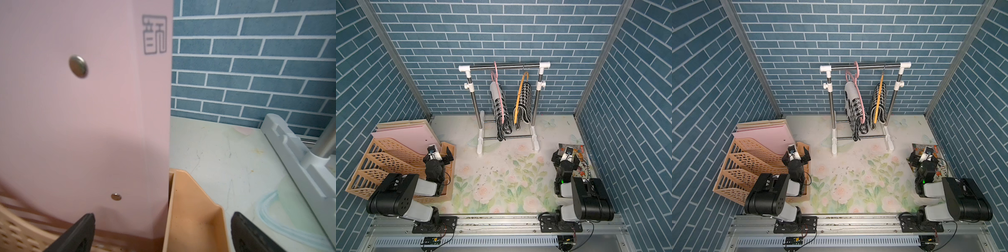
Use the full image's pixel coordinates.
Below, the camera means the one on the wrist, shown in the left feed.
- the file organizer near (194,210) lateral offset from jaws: 0.043m to the right
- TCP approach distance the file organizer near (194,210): 0.063m
